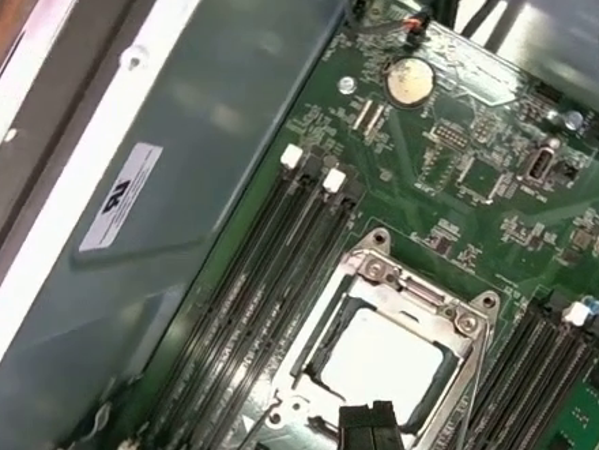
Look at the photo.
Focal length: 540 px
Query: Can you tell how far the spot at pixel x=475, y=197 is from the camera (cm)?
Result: Approximately 23 cm.
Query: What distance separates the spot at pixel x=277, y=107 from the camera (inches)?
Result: 9 in or so.
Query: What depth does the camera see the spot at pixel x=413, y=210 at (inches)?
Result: It's roughly 9 in from the lens.
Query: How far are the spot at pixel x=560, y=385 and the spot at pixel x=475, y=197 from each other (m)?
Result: Looks like 0.09 m.
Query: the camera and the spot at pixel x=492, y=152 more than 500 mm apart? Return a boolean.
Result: false
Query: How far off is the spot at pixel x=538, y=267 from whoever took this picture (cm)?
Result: I'd estimate 23 cm.
